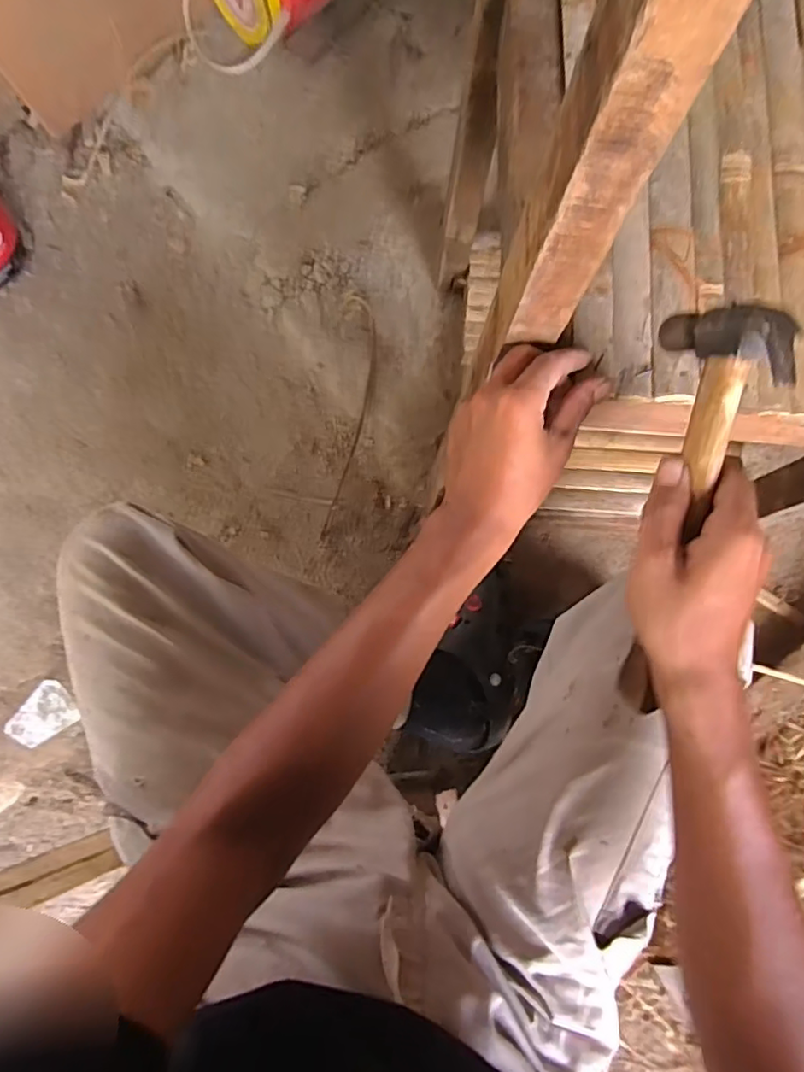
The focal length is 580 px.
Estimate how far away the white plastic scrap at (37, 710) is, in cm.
75.5
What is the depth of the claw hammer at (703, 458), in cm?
34.7
